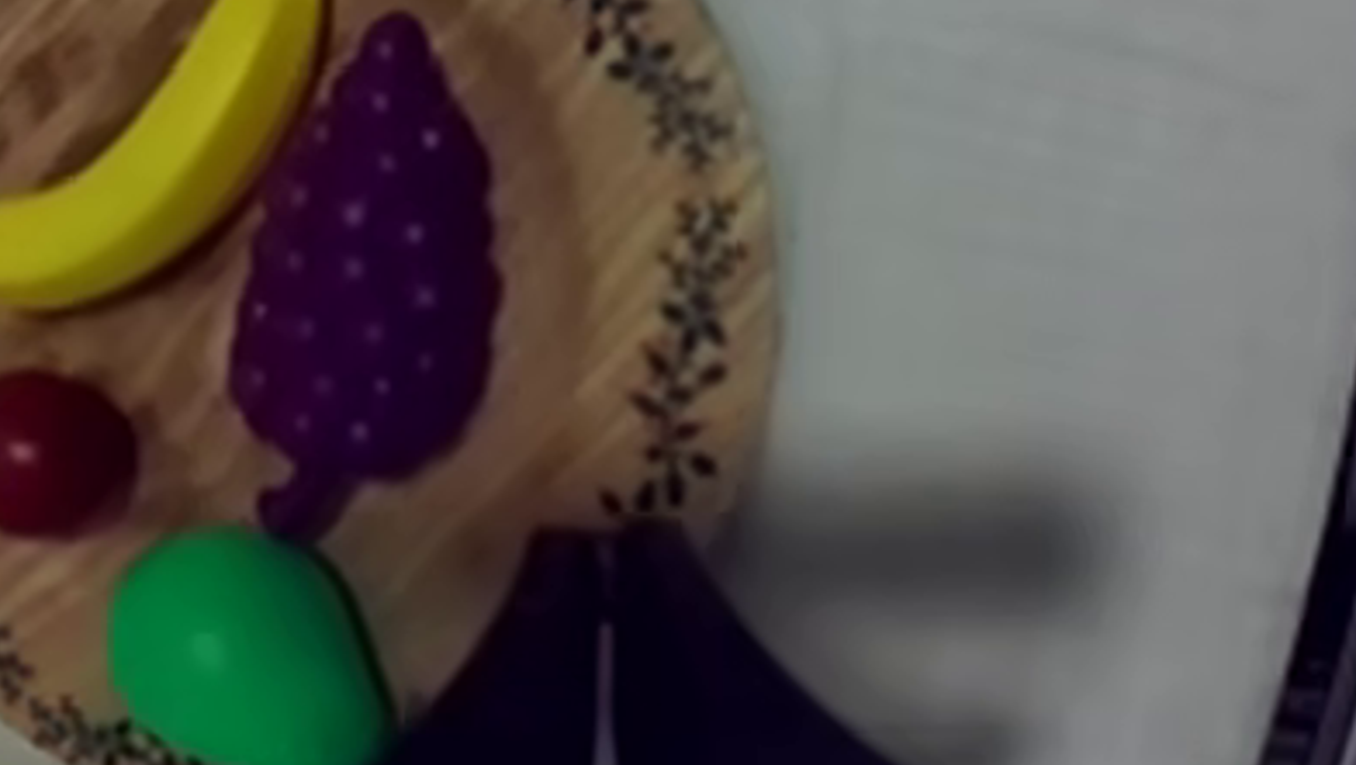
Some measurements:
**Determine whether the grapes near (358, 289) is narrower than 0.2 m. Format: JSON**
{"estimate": true}

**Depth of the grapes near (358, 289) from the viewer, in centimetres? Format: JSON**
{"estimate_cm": 32.9}

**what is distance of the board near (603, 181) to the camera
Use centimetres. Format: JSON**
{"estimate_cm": 36.2}

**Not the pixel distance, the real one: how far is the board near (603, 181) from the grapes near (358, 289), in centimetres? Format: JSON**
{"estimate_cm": 7.6}

